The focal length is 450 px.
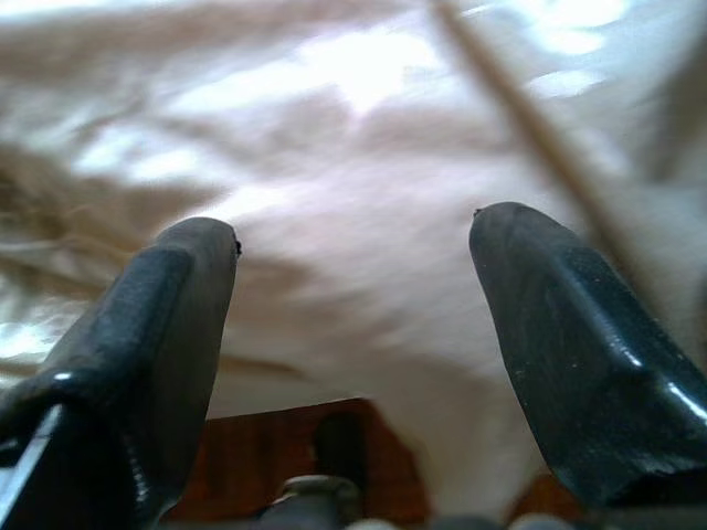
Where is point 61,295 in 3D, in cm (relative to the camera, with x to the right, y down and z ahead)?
(-18.4, 2.1, 27.7)

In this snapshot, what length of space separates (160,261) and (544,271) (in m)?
0.058

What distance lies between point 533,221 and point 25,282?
31.3 cm

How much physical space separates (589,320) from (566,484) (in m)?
0.025

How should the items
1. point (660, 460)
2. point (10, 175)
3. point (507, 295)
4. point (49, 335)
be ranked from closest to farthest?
1. point (660, 460)
2. point (507, 295)
3. point (10, 175)
4. point (49, 335)

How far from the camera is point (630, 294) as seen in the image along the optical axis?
0.201 feet

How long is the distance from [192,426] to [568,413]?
5.8 cm

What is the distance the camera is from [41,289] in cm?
27.9

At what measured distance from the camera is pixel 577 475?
0.063 metres

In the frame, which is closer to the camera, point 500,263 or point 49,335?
point 500,263

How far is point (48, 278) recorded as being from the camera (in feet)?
0.891

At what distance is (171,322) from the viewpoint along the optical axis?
0.062 meters

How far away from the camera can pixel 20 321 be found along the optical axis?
0.281 m

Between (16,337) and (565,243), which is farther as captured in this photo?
(16,337)

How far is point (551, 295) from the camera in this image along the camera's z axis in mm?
66

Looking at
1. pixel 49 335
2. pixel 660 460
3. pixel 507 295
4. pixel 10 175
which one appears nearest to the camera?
pixel 660 460

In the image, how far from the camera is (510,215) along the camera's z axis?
0.083 m

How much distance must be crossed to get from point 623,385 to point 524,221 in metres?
0.033

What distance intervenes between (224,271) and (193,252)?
0.061ft

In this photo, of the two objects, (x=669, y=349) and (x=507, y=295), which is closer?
(x=669, y=349)

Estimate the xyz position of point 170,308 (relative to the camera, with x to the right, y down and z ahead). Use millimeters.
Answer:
(-26, 7, 62)

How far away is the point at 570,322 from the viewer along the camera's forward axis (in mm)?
62

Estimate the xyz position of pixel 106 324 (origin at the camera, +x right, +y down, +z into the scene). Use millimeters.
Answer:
(-32, 8, 57)
